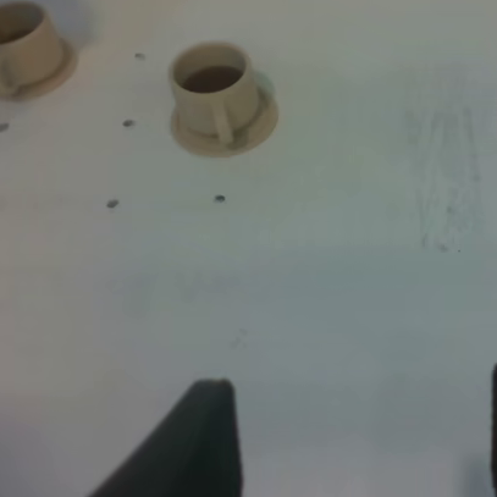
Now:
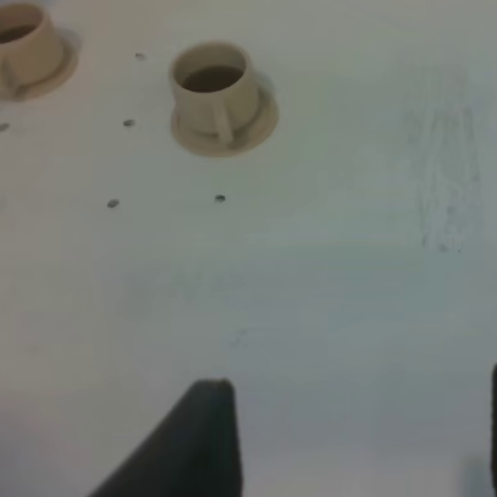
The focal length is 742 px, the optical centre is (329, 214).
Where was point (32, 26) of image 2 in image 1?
[32, 26]
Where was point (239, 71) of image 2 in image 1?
[239, 71]
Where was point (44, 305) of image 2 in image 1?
[43, 305]
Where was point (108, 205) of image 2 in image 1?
[107, 205]
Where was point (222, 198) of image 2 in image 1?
[222, 198]
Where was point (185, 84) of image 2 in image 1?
[184, 85]
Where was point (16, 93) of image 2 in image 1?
[16, 93]
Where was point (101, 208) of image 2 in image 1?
[100, 208]
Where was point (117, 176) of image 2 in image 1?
[117, 176]
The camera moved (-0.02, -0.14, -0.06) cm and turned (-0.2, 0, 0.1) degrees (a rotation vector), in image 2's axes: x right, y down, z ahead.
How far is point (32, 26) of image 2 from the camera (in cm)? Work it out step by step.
In image 1: (32, 26)
Lens distortion: small
With the camera's turn undone = (32, 26) rotated by (0.2, 0, -0.1) degrees = (31, 24)
Shift in y = 24 - 26 = -2 px, too small to triangulate
Depth ~ 50.5 cm
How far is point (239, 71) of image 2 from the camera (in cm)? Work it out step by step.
In image 1: (239, 71)
Lens distortion: small
With the camera's turn undone = (239, 71) rotated by (0.2, 0, -0.1) degrees = (239, 68)
Shift in y = 68 - 71 = -3 px, too small to triangulate
Depth ~ 45.3 cm
